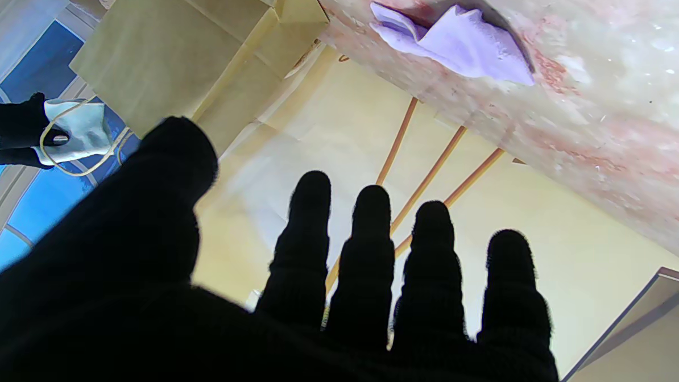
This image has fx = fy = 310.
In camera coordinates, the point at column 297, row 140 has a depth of 0.61 metres.
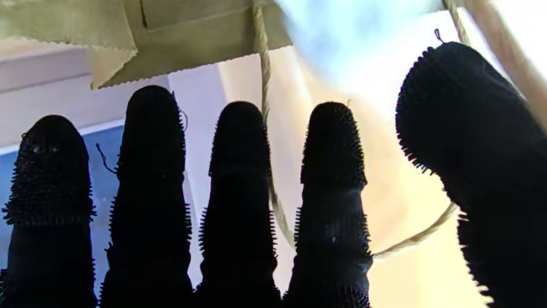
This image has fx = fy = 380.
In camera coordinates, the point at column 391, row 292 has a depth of 0.30 metres.
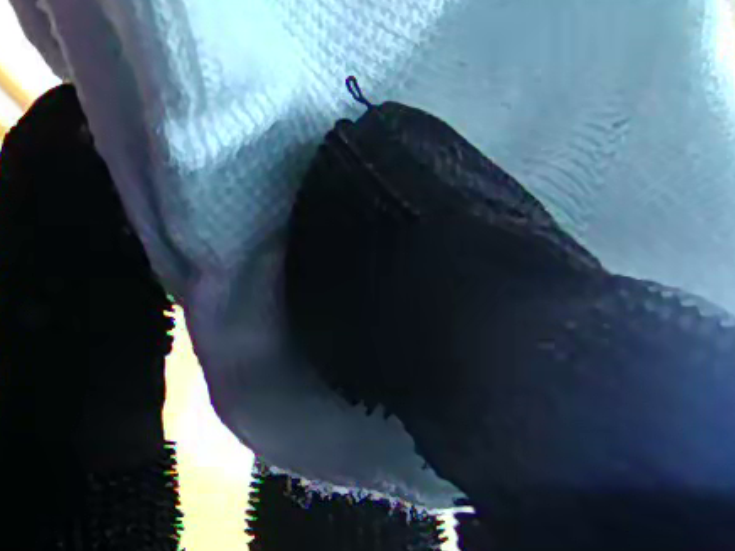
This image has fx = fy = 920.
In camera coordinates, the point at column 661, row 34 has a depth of 0.11 metres.
